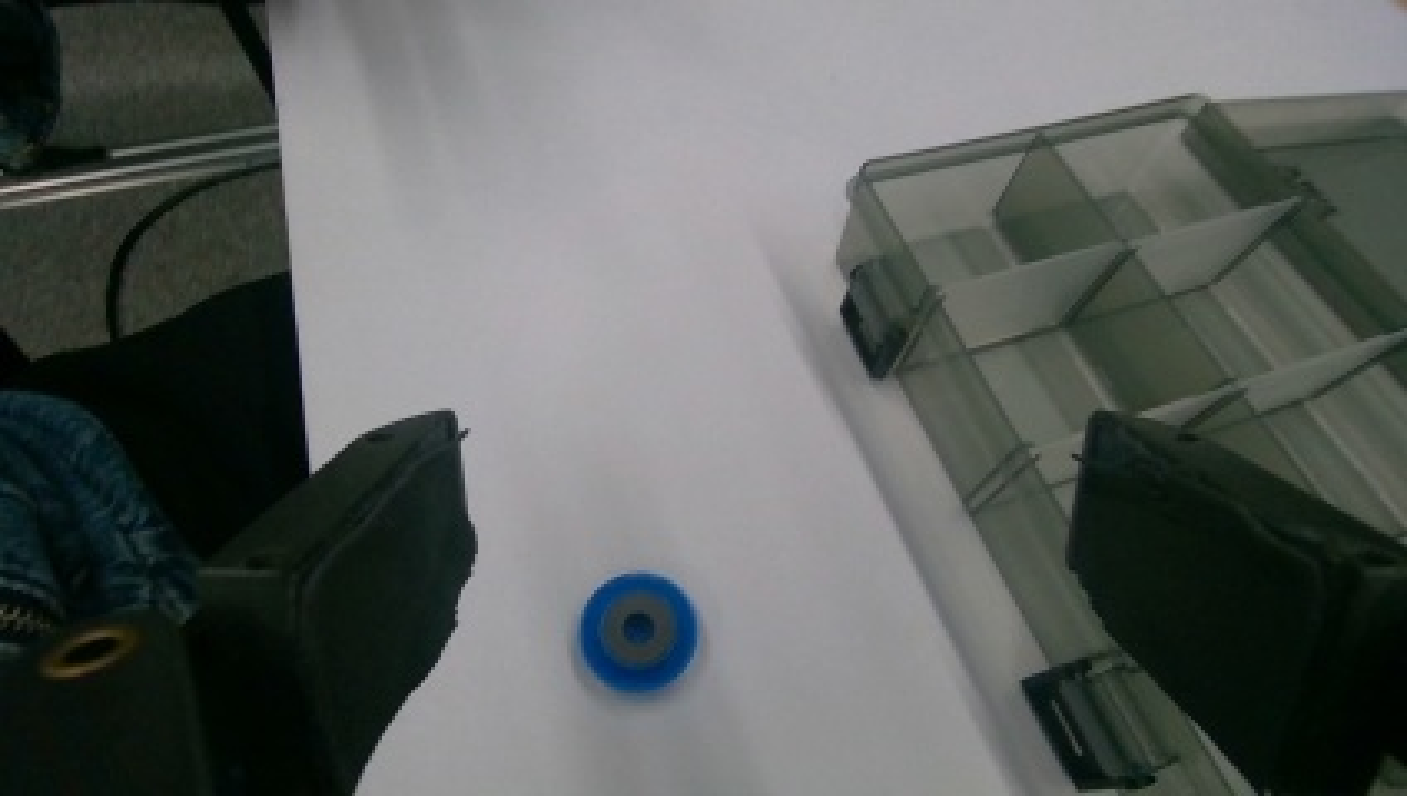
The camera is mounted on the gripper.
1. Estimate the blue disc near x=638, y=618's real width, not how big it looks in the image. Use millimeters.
It's about 28 millimeters across.
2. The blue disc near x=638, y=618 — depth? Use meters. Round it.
About 0.18 meters.
